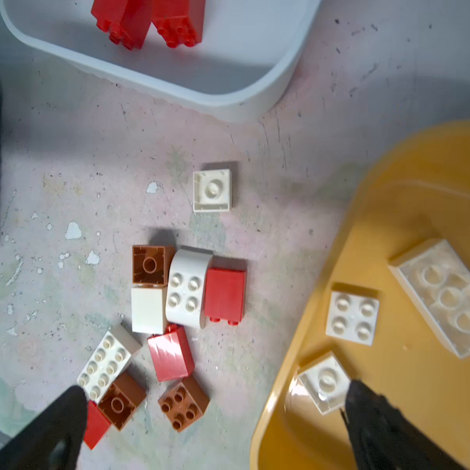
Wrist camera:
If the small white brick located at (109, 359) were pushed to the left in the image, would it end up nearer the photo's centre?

no

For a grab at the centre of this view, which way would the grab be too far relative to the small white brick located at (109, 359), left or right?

right

